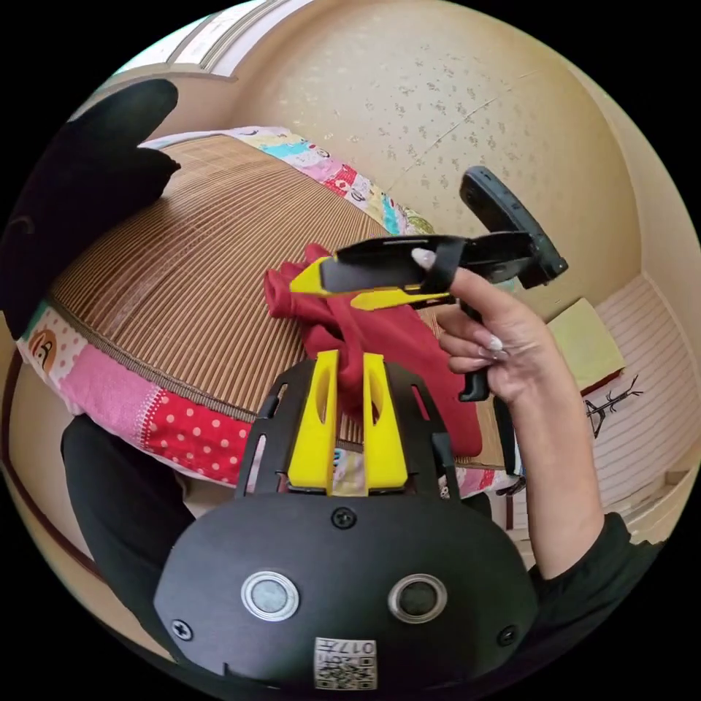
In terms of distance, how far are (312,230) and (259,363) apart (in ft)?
1.36

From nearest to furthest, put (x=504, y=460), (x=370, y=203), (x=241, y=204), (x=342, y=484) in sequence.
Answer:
(x=342, y=484) < (x=241, y=204) < (x=504, y=460) < (x=370, y=203)

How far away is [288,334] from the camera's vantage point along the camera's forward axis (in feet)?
0.99

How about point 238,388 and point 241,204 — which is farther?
point 241,204

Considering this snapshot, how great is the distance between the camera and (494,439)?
2.064 feet

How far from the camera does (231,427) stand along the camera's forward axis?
0.20 metres

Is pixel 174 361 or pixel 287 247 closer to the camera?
pixel 174 361

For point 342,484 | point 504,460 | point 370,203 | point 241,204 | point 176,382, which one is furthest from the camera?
point 370,203

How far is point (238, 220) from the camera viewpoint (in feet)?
1.12

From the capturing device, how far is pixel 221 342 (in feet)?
0.77

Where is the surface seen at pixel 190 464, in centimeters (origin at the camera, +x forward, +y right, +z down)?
(16.9, -18.2, 12.0)

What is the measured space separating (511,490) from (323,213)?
1.47m

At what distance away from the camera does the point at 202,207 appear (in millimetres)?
293

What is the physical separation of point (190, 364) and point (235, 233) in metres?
0.29

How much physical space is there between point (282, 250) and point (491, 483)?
901mm

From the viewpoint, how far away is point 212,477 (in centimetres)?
18.3

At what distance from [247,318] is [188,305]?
9.0 cm

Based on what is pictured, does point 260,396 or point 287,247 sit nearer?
point 260,396

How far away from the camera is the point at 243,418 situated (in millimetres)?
212

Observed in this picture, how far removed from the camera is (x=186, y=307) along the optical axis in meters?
0.22

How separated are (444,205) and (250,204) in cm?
168.7

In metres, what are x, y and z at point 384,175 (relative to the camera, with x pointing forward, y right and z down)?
(1.240, 0.245, -1.441)

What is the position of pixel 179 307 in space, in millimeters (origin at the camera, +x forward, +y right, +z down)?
(214, -235, -69)
